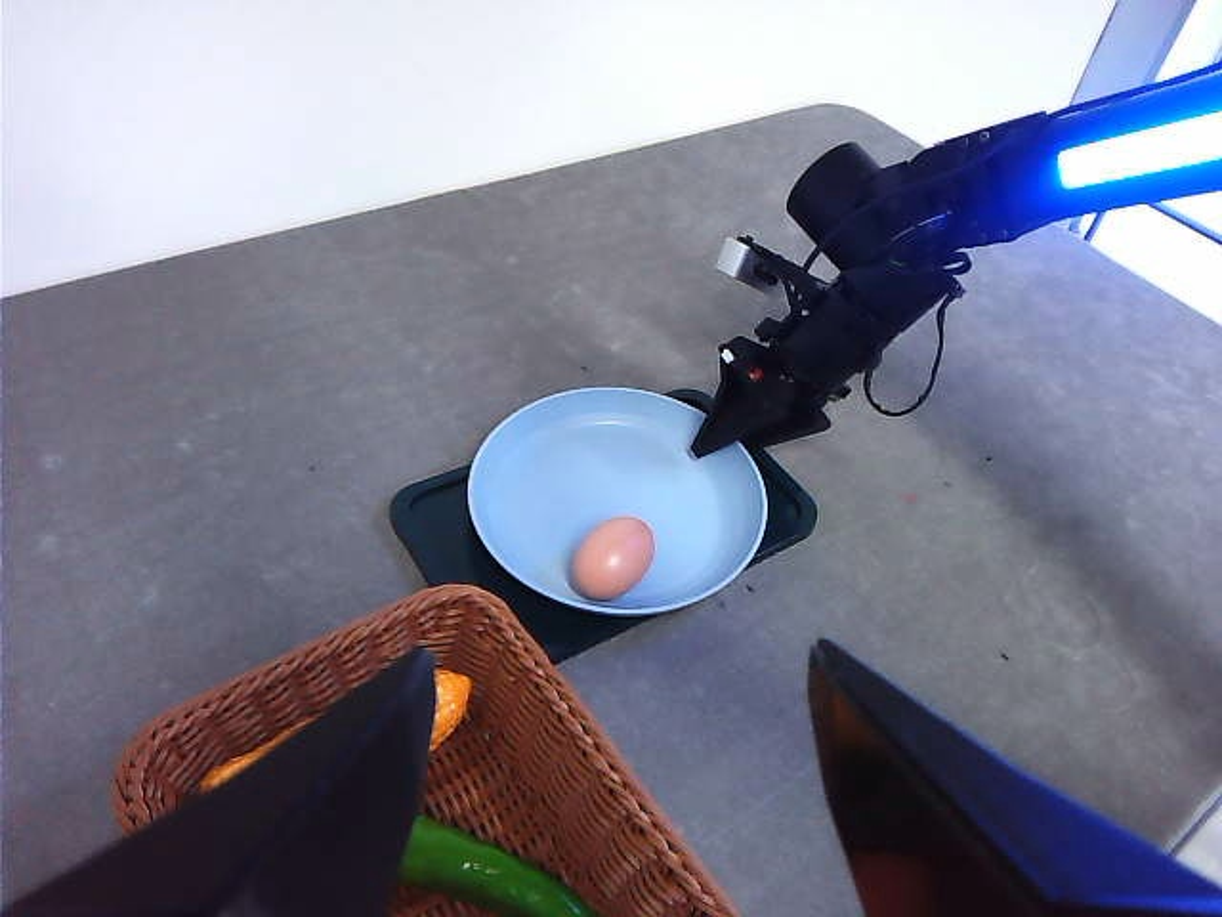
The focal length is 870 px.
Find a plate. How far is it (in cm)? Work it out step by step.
Position in the image: (587, 457)
Endpoints: (468, 501), (764, 501)
Size in pixels = 764 - 468 = 296 px
Physical size: about 20.7 cm
Depth = focal length * physical size / size in pixels = 870 * 20.7 / 296 = 60.8 cm
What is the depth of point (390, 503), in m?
0.60
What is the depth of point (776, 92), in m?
1.10
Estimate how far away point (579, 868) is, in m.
0.43
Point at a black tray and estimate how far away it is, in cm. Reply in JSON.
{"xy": [430, 520], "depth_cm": 58.7}
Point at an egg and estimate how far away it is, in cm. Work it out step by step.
Position in the image: (613, 558)
Endpoints: (580, 591), (646, 525)
Size in pixels = sqrt((646 - 580)^2 + (591 - 525)^2) = 93 px
Physical size: about 6.2 cm
Depth = focal length * physical size / size in pixels = 870 * 6.2 / 93 = 58.0 cm
